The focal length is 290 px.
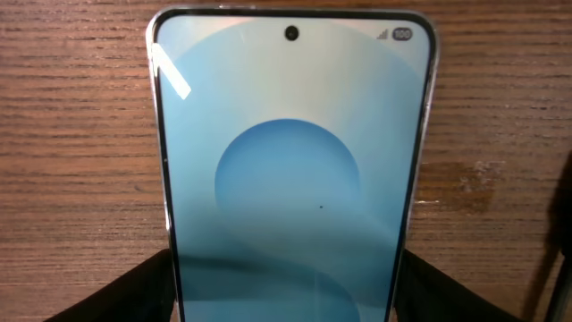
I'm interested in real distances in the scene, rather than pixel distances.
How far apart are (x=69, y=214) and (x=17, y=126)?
0.098 ft

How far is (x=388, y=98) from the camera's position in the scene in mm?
78

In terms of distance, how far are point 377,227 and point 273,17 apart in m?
0.066

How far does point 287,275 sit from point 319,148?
0.042 meters

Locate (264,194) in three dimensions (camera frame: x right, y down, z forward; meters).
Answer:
(-0.006, 0.009, 0.084)

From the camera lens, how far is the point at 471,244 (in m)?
0.094

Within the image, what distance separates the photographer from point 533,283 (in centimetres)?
9.8

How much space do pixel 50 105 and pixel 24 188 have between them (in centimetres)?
2.9

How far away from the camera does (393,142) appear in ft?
0.268

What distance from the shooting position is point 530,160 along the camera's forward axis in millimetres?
85

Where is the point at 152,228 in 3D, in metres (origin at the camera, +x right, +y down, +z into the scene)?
(-0.044, 0.022, 0.094)

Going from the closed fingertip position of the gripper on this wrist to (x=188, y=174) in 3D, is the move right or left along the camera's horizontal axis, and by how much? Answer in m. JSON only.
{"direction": "left", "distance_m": 0.027}

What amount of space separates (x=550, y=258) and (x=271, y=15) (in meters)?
0.117

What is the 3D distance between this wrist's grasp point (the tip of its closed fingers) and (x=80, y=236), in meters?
0.068

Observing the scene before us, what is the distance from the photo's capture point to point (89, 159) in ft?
0.286

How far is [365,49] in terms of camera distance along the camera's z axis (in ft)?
0.243

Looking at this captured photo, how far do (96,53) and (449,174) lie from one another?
106 millimetres

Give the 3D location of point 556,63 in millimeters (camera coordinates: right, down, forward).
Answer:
(73, -27, 78)

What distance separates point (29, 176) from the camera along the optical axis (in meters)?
0.089

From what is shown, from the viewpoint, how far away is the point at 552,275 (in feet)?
0.319

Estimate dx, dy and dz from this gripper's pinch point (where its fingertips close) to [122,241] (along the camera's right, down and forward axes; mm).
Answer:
(-53, -7, 1)
